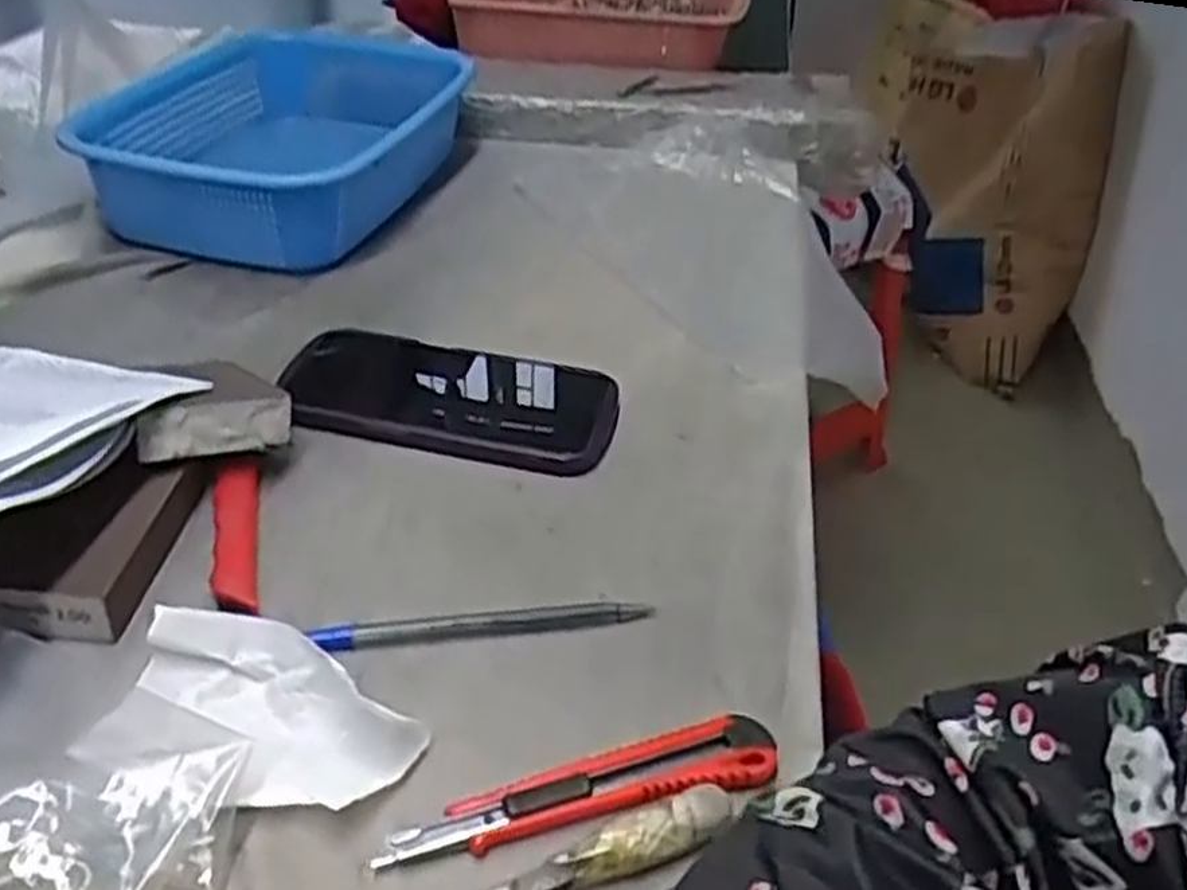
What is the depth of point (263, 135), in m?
0.69
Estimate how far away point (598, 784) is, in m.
0.34
